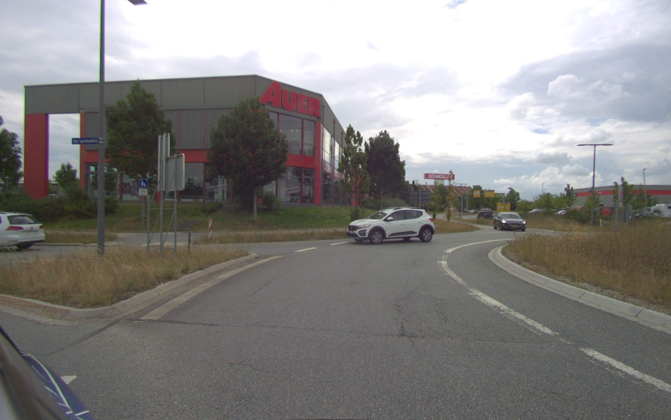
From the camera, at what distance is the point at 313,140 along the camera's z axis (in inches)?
1355

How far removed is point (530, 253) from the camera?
401 inches

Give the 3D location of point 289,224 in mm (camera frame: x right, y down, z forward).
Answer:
(-2873, 1063, 24274)

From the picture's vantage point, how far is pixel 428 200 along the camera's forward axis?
6159 centimetres

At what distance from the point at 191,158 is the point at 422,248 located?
23.5m

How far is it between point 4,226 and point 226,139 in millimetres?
11773

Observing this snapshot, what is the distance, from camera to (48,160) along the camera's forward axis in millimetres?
33393

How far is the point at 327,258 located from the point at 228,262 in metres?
3.18

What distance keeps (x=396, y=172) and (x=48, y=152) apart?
3312 centimetres

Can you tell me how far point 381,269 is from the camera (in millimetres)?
9011

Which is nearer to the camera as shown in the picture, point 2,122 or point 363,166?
point 363,166

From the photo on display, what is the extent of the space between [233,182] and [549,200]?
3068 inches

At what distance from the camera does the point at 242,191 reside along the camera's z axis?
86.3 ft

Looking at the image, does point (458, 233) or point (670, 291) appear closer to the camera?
point (670, 291)

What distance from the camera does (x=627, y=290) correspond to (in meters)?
5.73

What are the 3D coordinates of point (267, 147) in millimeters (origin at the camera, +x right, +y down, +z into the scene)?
(-3813, -3581, 21163)

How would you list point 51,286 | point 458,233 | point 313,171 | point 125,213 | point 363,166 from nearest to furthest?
point 51,286
point 363,166
point 458,233
point 125,213
point 313,171

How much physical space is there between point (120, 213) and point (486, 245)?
25.6 metres

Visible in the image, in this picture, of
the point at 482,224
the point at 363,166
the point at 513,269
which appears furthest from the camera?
the point at 482,224

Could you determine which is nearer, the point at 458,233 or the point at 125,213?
the point at 458,233

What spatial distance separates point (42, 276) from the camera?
642cm

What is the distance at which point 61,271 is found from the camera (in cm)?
705

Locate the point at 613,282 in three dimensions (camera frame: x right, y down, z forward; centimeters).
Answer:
(506, 127, 623)
